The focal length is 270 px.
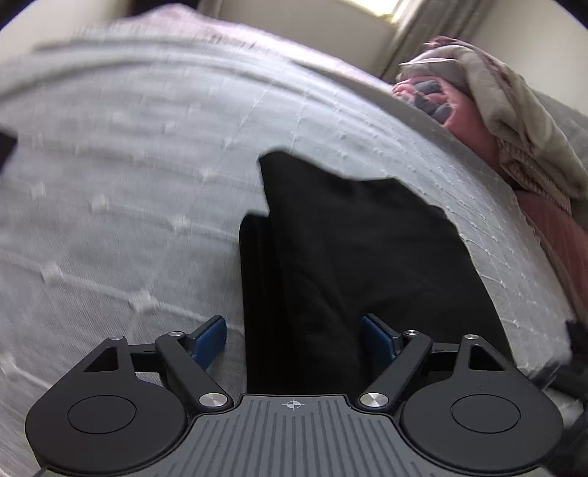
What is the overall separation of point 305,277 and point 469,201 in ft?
1.76

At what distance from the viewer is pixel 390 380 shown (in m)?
0.07

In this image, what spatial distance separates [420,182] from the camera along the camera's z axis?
421mm

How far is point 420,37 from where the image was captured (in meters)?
1.55

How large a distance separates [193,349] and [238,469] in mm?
64

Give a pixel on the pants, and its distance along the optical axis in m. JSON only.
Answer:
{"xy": [349, 257], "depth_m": 0.176}

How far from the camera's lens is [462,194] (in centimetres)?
51.1

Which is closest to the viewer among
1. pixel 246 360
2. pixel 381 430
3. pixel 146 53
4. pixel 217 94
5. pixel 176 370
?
pixel 381 430

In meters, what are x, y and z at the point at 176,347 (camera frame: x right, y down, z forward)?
(-0.041, 0.032, 0.084)

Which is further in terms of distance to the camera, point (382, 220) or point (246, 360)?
point (382, 220)

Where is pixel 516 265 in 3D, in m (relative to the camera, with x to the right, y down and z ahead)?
(0.445, 0.020, 0.424)

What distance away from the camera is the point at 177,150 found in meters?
0.24

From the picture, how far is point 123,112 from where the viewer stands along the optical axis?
9.79 inches

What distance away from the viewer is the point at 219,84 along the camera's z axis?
1.242 feet

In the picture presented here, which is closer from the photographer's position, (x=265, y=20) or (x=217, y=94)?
(x=217, y=94)

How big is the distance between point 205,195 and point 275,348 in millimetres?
141

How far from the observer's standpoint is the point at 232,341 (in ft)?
0.47

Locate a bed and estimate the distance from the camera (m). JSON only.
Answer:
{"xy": [129, 184], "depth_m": 0.192}

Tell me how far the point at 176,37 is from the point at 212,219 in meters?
0.75
